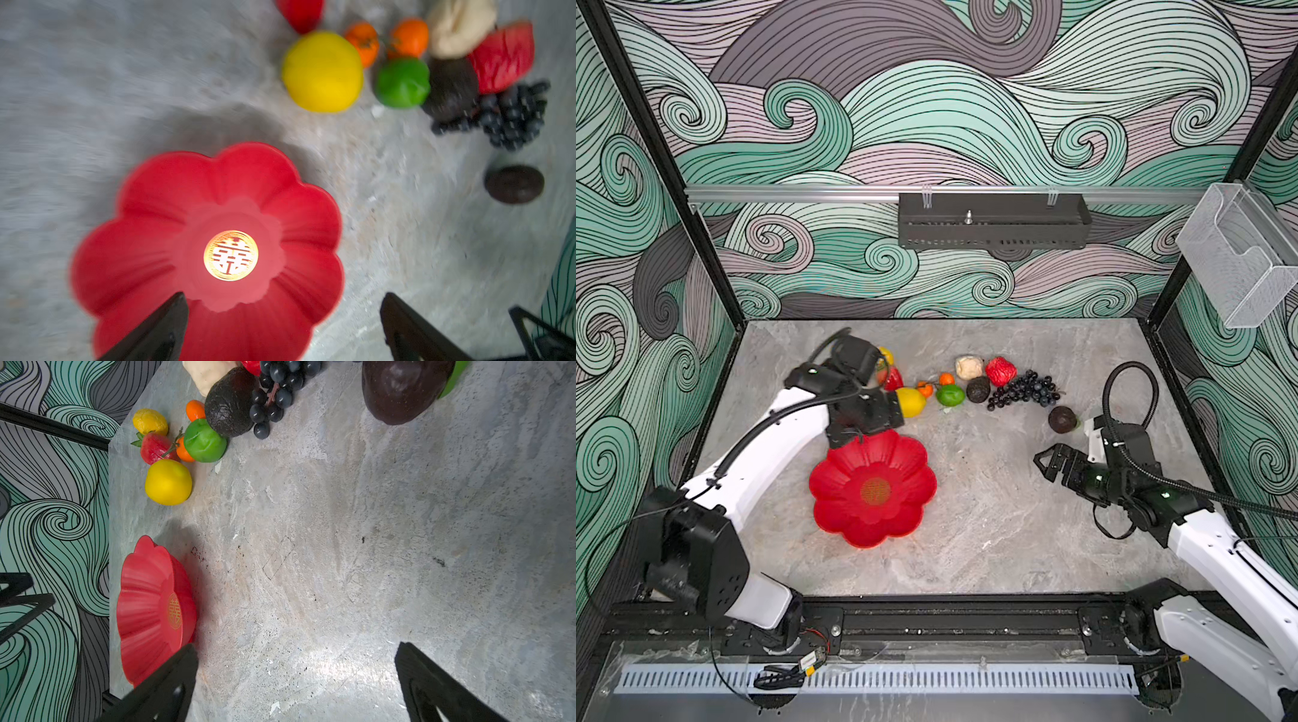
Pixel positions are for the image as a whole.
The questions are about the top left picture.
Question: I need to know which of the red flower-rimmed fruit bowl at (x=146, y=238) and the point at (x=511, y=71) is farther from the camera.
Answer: That's the point at (x=511, y=71).

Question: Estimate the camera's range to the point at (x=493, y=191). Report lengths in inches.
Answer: Roughly 12.9 in.

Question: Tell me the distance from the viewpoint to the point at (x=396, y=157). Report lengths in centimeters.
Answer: About 29.1 cm.

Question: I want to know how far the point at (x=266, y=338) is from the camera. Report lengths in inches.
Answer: Somewhere near 9.6 in.

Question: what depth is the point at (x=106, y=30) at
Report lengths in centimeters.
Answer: It's 18.2 cm away.

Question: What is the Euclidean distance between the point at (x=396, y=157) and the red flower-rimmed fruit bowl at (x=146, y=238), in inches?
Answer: They're about 12.8 in apart.

